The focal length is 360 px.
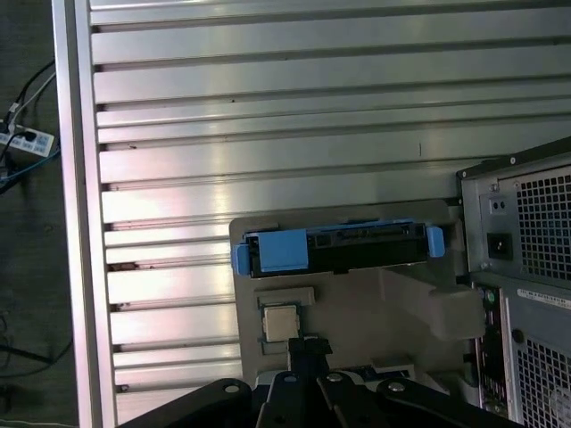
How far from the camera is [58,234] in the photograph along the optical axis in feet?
3.844

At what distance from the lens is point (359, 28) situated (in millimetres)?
361

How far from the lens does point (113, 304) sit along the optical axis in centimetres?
35.2

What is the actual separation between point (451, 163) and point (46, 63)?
54.04 inches

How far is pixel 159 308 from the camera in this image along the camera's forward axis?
1.146ft

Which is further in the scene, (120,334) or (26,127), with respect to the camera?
(26,127)

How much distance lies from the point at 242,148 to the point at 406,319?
23.5 centimetres

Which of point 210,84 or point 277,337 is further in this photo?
point 210,84

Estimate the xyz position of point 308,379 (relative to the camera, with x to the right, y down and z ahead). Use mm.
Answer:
(8, 54, 117)

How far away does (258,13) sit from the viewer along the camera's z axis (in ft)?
1.177

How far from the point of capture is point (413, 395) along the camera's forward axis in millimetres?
107

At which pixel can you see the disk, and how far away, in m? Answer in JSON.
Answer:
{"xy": [335, 251], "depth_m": 0.198}

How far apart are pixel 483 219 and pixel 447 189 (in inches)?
1.75

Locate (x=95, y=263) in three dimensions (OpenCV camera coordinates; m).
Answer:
(-0.186, 0.045, 0.347)

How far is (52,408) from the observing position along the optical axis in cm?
116.3

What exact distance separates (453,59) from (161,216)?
0.339 m

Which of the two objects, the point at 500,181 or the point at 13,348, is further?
the point at 13,348

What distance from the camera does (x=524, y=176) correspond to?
282 mm
